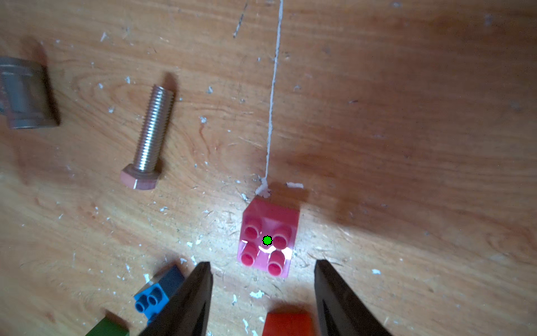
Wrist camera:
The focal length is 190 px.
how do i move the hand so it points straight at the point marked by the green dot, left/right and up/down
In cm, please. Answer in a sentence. Translate 0.2cm right and 0.9cm up.
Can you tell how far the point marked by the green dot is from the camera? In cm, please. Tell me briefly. Looks like 10.1cm.
